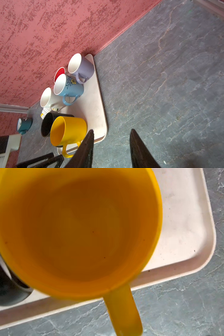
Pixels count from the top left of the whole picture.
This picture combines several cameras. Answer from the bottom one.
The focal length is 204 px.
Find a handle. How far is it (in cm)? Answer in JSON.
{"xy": [122, 313], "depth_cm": 11.1}
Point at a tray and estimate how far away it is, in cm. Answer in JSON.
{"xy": [199, 228], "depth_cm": 21.7}
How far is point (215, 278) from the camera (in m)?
0.221
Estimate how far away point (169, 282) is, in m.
0.210
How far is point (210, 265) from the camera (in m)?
0.221
